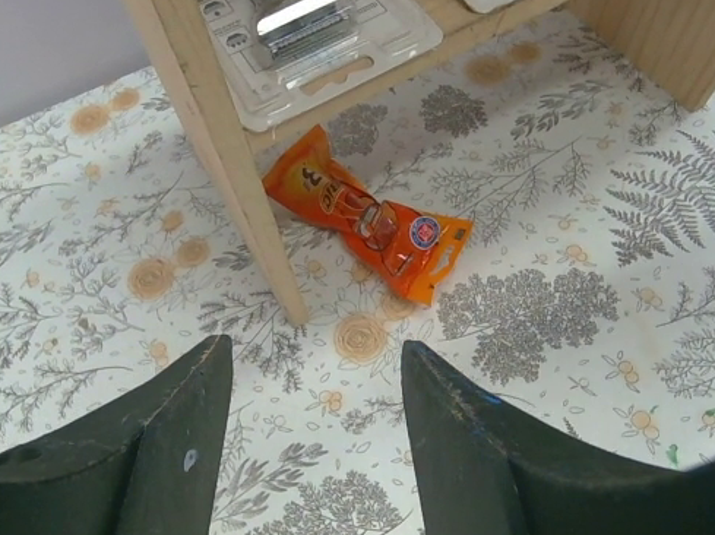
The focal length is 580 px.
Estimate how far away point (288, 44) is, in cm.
26.1
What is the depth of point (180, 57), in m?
0.205
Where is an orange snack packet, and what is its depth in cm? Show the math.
Position in the image: (411, 246)
Opposite edges: (278, 160), (451, 268)
Size in the image = √((451 - 278)² + (268 - 160)²) = 204 px
Physical size ≈ 16.4 cm
Depth = focal length × physical size / size in the image = 580 × 16.4 / 204 = 46.6 cm
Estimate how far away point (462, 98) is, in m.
0.521
